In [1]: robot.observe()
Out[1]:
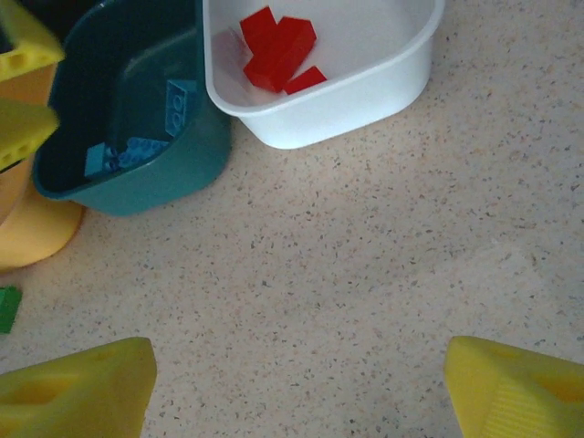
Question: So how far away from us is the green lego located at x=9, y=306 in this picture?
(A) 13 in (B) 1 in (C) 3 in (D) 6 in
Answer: A

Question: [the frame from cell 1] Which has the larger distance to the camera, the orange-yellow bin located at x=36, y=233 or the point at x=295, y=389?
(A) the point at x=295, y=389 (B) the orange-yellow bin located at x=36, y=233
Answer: B

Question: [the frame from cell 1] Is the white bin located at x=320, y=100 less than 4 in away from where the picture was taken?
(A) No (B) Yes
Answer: A

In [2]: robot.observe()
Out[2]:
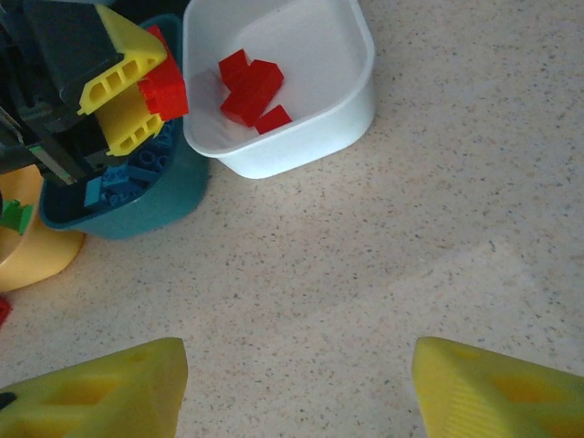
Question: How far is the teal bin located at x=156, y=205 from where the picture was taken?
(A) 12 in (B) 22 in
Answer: A

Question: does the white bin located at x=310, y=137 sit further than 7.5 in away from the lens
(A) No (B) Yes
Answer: B

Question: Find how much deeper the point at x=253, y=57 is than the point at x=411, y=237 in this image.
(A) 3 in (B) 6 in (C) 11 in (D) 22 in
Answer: B

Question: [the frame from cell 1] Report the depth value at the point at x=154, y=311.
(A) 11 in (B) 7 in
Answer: A

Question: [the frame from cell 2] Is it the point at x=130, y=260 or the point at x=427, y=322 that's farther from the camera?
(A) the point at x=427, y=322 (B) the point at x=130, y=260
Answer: B

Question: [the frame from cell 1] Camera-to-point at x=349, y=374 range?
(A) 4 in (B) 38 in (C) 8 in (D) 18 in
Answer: C

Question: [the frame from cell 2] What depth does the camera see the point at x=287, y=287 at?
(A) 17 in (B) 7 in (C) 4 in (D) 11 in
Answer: D

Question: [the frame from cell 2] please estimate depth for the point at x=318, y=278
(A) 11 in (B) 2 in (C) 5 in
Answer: A

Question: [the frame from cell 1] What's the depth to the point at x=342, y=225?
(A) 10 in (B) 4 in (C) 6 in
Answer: A

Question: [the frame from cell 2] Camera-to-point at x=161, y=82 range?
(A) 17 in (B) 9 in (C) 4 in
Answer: B

